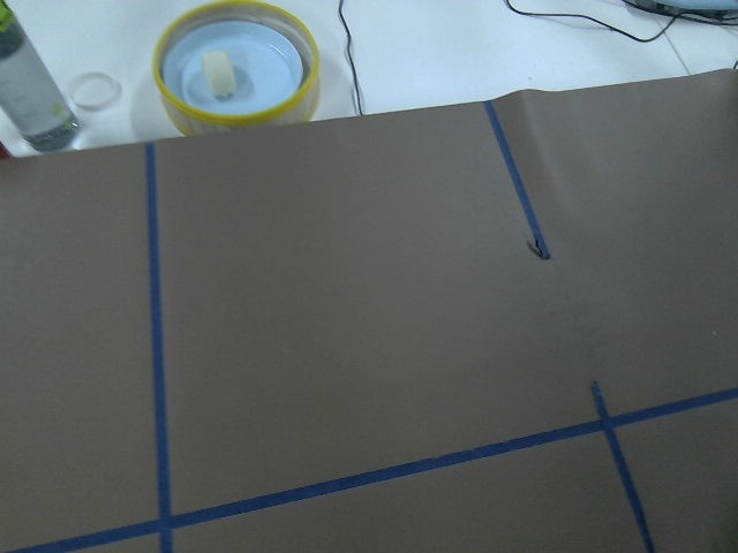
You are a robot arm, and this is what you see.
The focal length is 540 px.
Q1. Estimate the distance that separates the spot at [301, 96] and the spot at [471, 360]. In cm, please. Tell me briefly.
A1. Just about 39.2 centimeters.

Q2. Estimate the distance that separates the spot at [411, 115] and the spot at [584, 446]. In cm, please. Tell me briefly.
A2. Just about 39.9 centimeters.

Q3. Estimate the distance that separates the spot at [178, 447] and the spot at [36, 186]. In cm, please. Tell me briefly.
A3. Just about 31.7 centimeters.

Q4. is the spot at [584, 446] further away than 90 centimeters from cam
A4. No.

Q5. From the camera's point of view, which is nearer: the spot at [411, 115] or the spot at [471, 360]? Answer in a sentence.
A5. The spot at [471, 360] is nearer the lens.

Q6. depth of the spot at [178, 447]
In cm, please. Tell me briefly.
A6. Around 46.0 centimeters.

